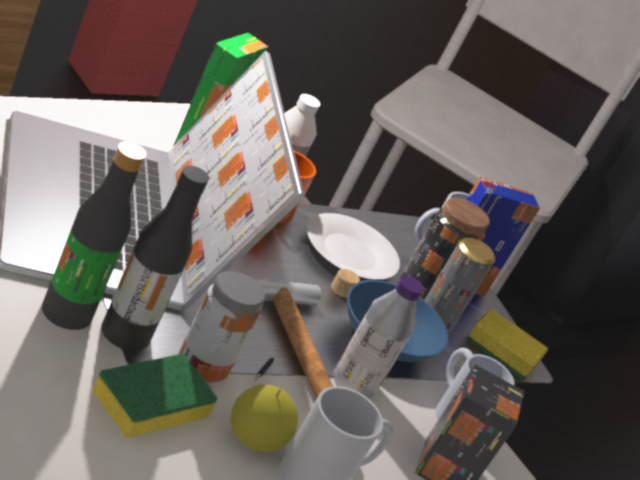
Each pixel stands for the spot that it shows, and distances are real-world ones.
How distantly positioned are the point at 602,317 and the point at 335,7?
5.154ft

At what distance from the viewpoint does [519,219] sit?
68.51 inches

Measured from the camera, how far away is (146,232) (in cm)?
133.0

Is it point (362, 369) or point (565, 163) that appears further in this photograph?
point (565, 163)

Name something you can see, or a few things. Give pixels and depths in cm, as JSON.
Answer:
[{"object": "jar", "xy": [223, 325], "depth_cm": 135.6}, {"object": "mug", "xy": [332, 445], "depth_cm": 127.9}]

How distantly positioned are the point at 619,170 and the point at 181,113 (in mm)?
1437

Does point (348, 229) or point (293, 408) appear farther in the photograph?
point (348, 229)

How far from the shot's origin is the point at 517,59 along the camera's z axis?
4.57 metres

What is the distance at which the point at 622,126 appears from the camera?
9.720 ft

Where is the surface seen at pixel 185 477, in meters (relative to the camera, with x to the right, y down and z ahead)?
(-0.140, 0.246, 1.279)

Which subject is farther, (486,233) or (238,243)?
(486,233)

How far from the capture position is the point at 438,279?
166.5cm

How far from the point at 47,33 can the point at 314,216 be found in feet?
5.62

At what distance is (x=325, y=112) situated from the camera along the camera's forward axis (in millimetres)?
3554

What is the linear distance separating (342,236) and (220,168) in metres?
0.26

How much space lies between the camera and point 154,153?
1.73m

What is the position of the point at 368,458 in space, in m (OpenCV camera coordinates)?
(0.054, 0.242, 1.367)

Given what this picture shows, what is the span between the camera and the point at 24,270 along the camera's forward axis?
1.42 m
